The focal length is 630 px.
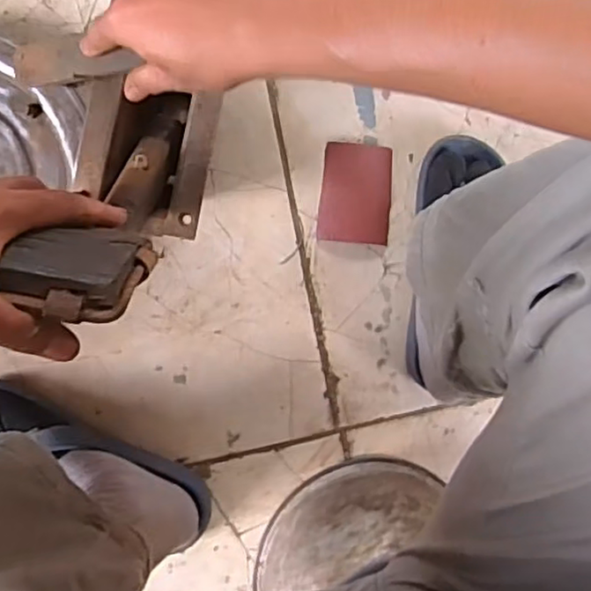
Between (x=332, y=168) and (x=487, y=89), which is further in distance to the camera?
(x=332, y=168)

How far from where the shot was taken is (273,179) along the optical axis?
2.083 feet

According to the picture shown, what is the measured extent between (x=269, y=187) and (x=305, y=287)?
109mm

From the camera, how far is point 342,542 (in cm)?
56.0

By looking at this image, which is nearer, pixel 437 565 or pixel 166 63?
pixel 166 63

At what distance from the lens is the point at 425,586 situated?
42.3 centimetres

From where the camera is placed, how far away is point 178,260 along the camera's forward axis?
634mm

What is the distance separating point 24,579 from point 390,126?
48.7cm

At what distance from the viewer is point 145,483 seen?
1.879 ft

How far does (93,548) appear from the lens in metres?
0.46

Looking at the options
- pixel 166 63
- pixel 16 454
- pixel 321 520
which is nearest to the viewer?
pixel 166 63

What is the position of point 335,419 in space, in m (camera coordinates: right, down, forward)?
(0.041, 0.124, 0.662)

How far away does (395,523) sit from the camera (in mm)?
562

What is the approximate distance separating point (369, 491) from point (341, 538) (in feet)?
0.18

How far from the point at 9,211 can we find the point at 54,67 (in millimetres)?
203

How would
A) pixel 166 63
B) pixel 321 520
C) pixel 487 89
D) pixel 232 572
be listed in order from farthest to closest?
pixel 232 572 → pixel 321 520 → pixel 166 63 → pixel 487 89

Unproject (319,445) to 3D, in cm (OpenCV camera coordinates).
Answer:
(2.5, 14.9, 66.3)

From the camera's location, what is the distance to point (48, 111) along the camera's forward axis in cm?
57.5

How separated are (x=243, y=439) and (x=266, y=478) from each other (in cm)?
4.8

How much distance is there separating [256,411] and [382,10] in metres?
0.49

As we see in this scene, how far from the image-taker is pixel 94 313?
0.974ft

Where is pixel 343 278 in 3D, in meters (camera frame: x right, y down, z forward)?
(0.050, -0.019, 0.647)

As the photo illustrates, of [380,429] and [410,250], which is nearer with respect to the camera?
[410,250]
